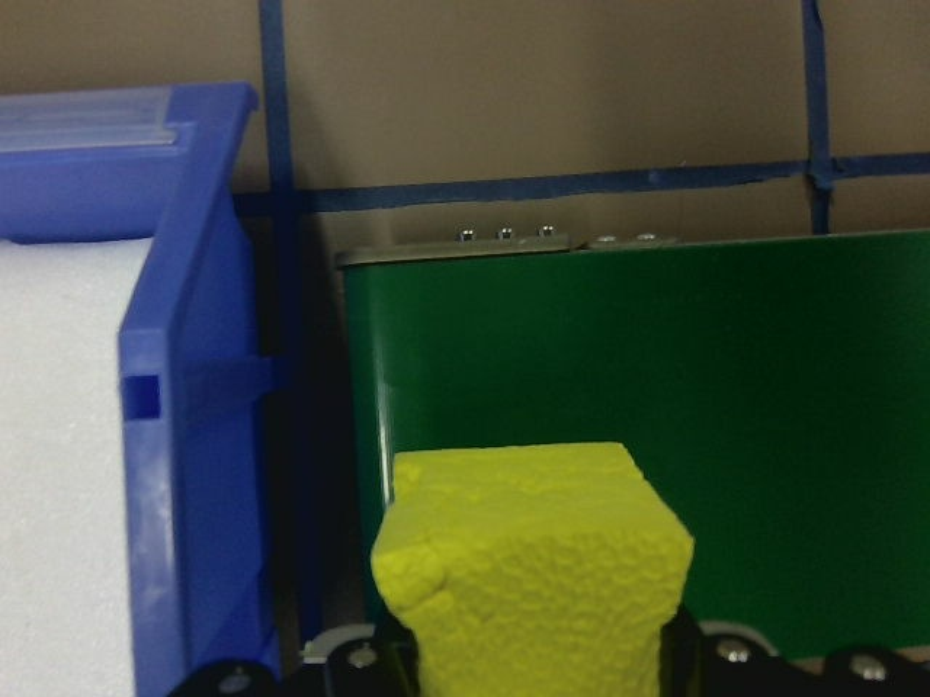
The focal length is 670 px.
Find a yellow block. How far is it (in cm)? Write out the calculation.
Pixel: (532, 567)
Endpoints: (372, 569), (689, 569)
Span in pixels = 689 - 372 = 317 px
Real span ≈ 5.8 cm
Distance from the camera = focal length × real span / span in pixels = 670 × 5.8 / 317 = 12.3 cm
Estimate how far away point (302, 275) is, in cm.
28.9
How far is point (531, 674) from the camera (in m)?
0.12
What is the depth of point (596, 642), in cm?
12.3
